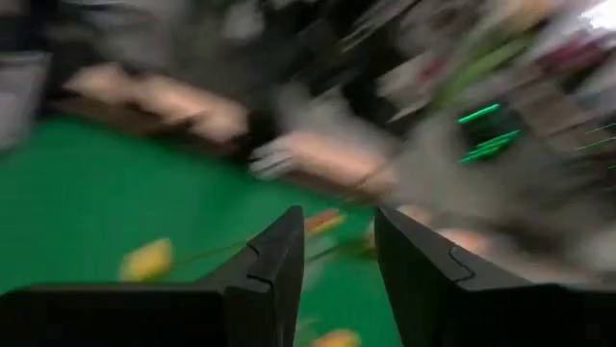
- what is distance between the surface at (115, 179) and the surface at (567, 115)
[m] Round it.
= 3.64
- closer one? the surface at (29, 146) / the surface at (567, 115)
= surface at (29, 146)
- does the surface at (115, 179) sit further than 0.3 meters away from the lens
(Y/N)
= Y.
